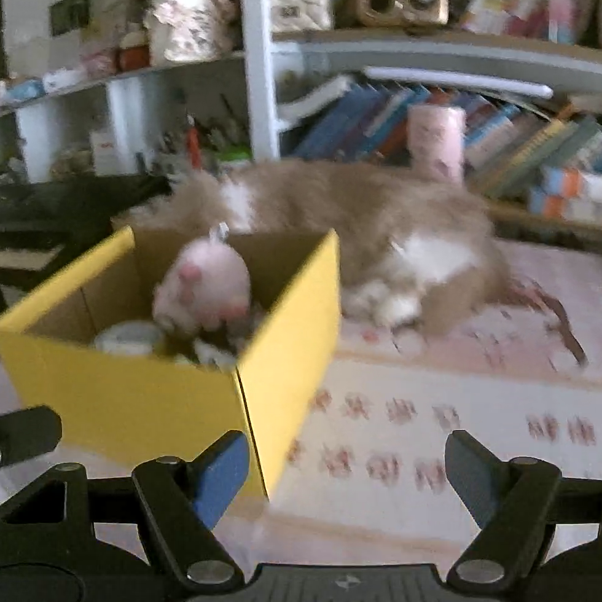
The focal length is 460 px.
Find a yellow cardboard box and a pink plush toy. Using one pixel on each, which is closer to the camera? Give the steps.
Yellow cardboard box: pixel (134, 410), depth: about 28.6 cm
Pink plush toy: pixel (203, 291), depth: about 40.5 cm
Compare the depths: 28.6 < 40.5
Closer: yellow cardboard box
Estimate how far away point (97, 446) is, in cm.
33.1
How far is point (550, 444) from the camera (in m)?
0.35
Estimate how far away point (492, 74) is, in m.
0.74
